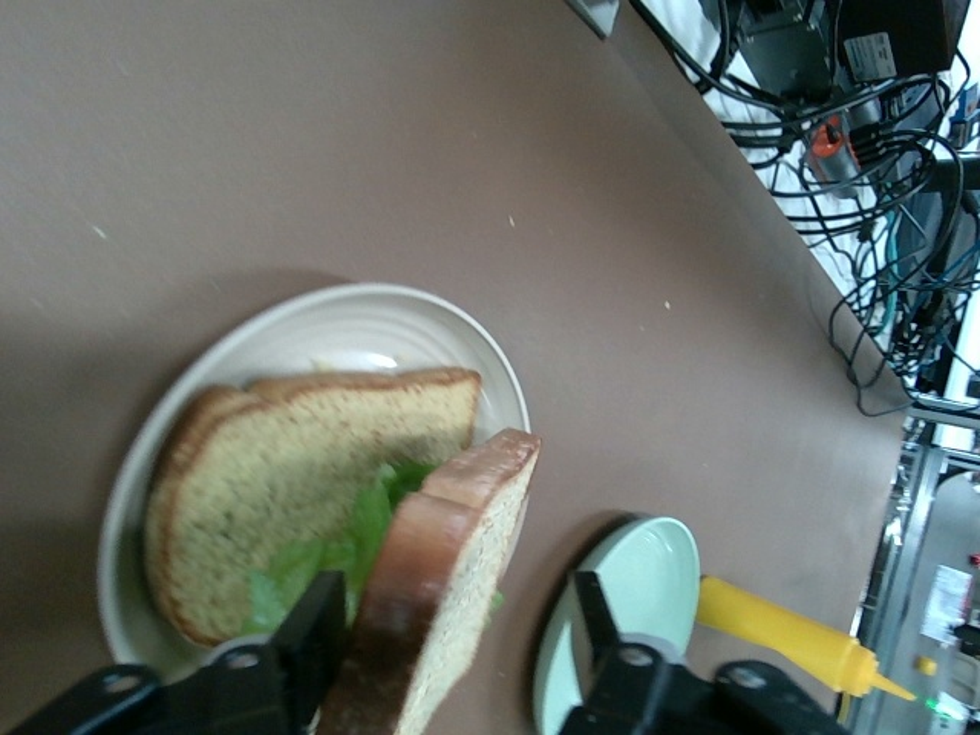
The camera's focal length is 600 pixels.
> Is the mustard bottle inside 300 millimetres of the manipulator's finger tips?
nope
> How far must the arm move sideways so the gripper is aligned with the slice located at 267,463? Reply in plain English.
Roughly 74 millimetres to the left for the slice located at 267,463.
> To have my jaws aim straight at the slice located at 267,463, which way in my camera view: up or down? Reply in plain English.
The answer is up.
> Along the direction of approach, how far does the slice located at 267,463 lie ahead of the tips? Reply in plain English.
57 millimetres forward.
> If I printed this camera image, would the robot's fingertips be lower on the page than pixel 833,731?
Nope.
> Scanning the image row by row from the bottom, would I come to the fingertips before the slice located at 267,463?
Yep.
